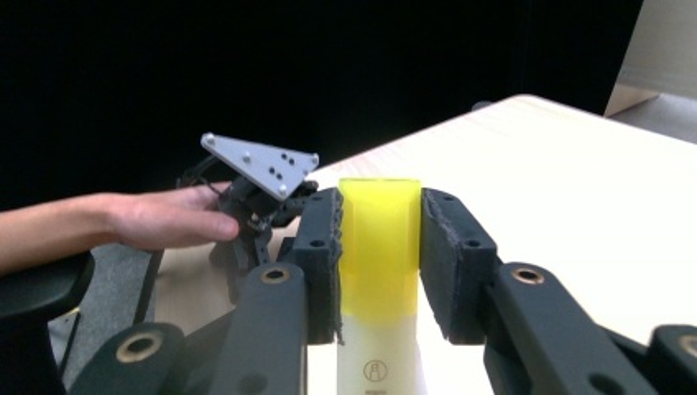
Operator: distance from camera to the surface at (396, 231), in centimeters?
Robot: Depth: 9.7 centimeters.
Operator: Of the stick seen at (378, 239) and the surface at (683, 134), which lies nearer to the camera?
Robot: The closer one is the stick seen at (378, 239).
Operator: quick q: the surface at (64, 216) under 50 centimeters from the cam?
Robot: yes
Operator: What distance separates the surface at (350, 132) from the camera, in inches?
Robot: I'd estimate 40.1 inches.
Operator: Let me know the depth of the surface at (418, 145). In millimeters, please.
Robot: About 522 millimeters.
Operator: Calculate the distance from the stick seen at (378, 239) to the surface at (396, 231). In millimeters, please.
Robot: 5 millimeters
